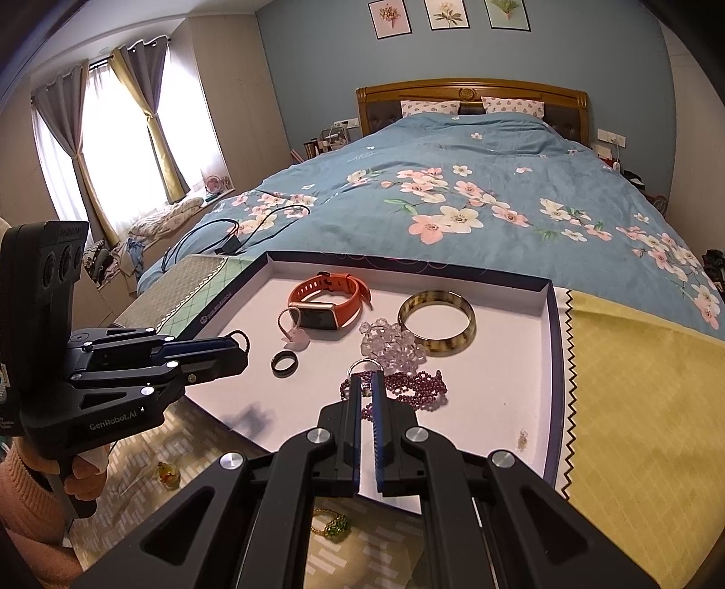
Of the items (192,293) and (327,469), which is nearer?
(327,469)

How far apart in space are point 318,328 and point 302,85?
283.5 centimetres

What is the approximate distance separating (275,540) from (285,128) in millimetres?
3173

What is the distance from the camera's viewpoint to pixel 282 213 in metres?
0.81

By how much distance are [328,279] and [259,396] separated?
129 millimetres

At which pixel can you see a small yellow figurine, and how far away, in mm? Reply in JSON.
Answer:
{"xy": [168, 474], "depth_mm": 141}

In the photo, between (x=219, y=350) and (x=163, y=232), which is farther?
(x=163, y=232)

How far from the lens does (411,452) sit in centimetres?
7.6

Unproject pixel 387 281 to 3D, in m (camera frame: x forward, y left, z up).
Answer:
(0.259, -0.022, 0.031)

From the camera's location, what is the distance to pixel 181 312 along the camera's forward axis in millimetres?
311

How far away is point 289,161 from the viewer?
8.467ft

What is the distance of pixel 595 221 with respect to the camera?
1.606 feet

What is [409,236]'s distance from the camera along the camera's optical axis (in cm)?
45.2

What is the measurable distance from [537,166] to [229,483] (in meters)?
1.19

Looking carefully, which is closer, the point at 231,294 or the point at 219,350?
the point at 219,350

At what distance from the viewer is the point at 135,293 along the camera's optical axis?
5.041 ft

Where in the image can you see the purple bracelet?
(408, 390)

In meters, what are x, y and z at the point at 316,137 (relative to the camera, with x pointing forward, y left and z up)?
(2.323, 0.464, 1.733)

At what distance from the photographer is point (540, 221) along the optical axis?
49.4 centimetres
